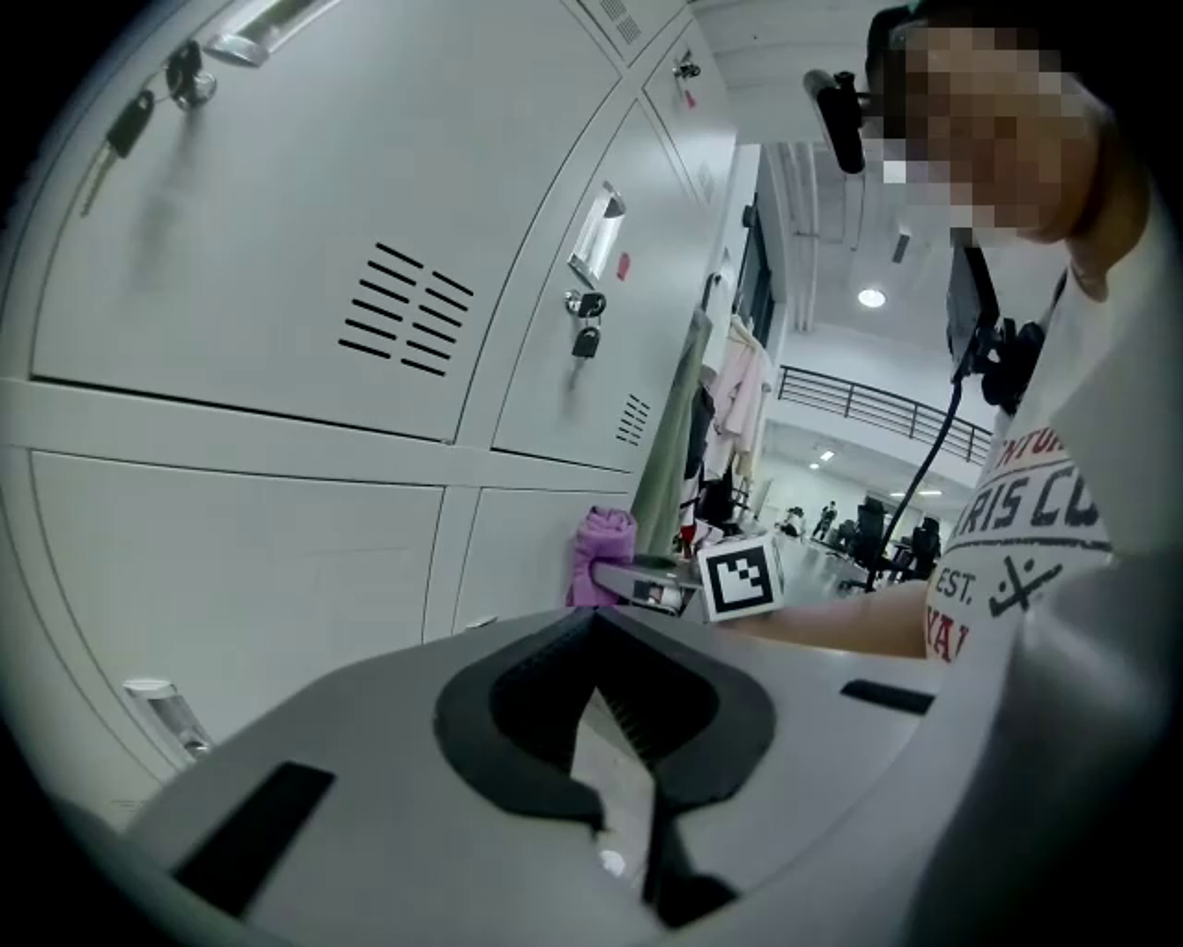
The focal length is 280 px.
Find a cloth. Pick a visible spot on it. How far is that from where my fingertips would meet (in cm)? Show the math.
Where the fingertips would meet: at (611, 601), depth ≈ 11.0 cm
Cloth: at (601, 550), depth ≈ 29.0 cm
Forward = object depth - fingertip depth = 29.0 - 11.0 = 18.0 cm
Right of the fingertips ≈ 0.2 cm
Down from the fingertips ≈ 2.9 cm
Distance = √(forward² + right² + down²) = √(18.0² + 0.2² + 2.9²) = 18.2 cm
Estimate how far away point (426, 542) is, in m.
0.185
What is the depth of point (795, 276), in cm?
341.8
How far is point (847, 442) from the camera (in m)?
4.323
